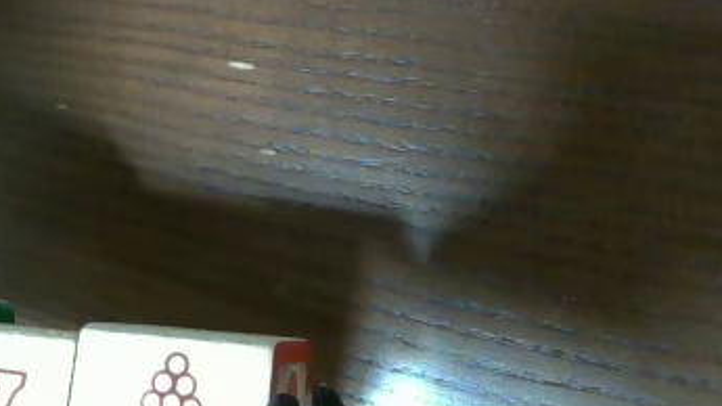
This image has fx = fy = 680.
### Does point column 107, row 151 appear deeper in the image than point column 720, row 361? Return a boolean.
True

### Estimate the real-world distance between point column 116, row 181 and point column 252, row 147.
3.3cm

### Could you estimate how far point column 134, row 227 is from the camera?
14.0cm

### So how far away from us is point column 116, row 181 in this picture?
14.0cm

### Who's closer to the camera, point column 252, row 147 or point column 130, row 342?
Point column 130, row 342

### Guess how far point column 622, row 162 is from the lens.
11.5cm

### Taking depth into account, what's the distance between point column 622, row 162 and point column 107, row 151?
9.9cm

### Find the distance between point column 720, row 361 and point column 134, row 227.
11.0cm

